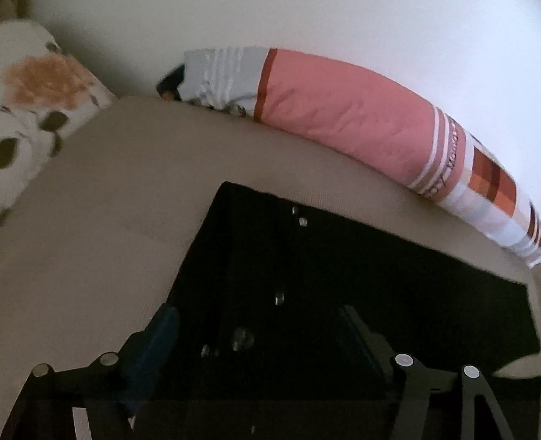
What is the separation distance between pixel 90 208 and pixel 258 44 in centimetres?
37.2

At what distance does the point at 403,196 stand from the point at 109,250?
44.4cm

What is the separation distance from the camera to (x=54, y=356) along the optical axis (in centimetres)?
13.4

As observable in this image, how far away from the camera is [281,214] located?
0.279 metres

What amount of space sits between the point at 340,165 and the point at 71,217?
385 millimetres

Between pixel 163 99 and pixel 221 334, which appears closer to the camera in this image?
pixel 221 334

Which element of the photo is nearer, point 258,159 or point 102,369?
point 102,369

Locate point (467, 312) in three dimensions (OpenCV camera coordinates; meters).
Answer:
(0.301, 0.131, 0.286)

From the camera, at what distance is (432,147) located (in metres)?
0.357

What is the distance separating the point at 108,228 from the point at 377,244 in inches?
12.25

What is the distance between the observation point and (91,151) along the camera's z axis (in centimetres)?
28.0

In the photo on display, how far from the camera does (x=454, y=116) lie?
1.251 feet

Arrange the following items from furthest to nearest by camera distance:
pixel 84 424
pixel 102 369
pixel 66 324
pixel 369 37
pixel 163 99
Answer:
pixel 163 99, pixel 369 37, pixel 66 324, pixel 84 424, pixel 102 369

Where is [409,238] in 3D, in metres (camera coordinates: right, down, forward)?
(0.210, 0.025, 0.347)

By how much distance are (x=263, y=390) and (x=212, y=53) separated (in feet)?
1.587

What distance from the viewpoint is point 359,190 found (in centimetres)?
37.7

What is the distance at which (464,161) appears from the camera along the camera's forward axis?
35.4 cm

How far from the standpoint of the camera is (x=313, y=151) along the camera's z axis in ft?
1.330

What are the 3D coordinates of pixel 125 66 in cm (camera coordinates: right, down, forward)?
(-30.4, -33.9, 41.7)

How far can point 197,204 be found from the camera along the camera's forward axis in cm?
27.4

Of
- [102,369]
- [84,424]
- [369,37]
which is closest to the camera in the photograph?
[102,369]

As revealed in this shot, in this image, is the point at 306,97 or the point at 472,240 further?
the point at 472,240

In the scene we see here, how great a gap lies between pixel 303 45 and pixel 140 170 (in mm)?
334
